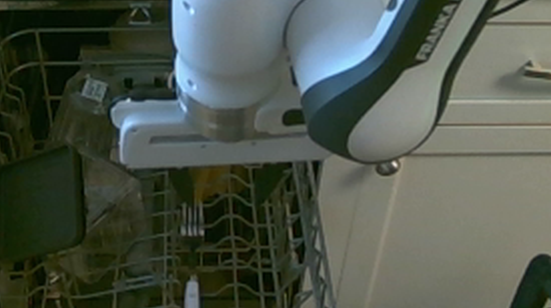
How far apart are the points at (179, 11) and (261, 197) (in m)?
0.29
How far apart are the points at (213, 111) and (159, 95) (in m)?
0.07
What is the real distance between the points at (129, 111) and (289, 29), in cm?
16.7
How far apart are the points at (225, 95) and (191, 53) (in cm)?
4.9
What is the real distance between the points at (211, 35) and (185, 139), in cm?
16.6
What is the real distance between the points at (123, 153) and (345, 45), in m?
0.25
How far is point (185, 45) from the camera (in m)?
0.59
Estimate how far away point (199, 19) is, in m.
0.56
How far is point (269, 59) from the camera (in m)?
0.59
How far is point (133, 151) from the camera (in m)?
0.71
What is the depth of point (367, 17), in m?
0.55
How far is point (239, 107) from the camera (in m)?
0.62
